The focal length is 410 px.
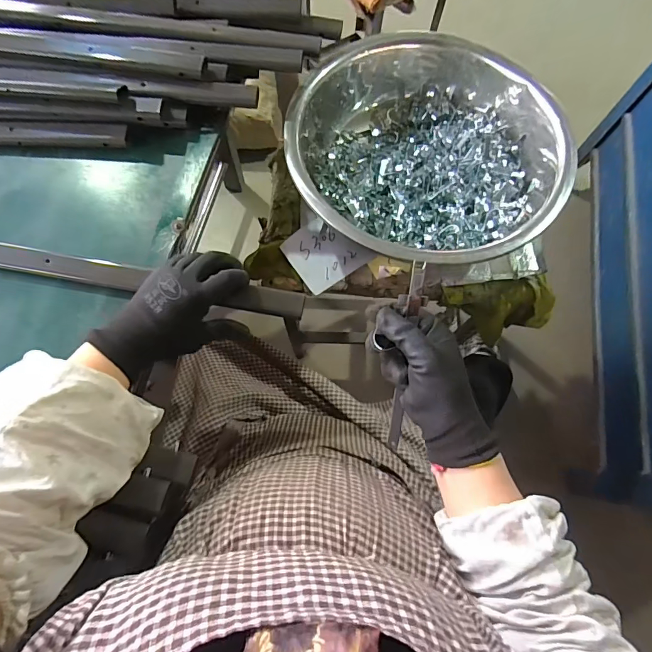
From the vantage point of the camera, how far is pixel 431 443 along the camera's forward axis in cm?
36.1

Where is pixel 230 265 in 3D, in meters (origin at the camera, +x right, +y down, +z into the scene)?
(-0.100, -0.064, 0.425)

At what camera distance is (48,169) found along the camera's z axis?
0.49 metres

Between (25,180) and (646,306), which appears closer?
(25,180)

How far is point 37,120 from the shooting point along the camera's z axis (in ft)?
1.62

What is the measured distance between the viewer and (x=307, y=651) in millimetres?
161

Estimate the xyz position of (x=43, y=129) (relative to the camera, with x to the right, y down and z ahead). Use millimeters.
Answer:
(-345, -241, 495)

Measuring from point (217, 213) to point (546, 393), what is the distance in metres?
1.13

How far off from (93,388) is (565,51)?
2.39 metres

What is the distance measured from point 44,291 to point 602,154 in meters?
1.36

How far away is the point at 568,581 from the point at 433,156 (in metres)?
0.54

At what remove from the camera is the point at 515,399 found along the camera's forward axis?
1151 millimetres

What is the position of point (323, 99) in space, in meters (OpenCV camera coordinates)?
(-0.003, -0.356, 0.638)

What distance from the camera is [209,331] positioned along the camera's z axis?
16.52 inches

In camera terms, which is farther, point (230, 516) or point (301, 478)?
point (301, 478)

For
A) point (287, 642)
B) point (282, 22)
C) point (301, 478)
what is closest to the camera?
point (287, 642)

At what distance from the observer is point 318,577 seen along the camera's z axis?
0.21 m

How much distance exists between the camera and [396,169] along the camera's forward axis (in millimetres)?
593

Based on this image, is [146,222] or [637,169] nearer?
[146,222]

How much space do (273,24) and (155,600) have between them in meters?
0.67

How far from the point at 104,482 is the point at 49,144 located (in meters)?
0.42

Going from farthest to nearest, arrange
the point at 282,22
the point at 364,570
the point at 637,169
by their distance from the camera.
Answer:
the point at 637,169
the point at 282,22
the point at 364,570

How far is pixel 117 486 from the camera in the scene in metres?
0.33
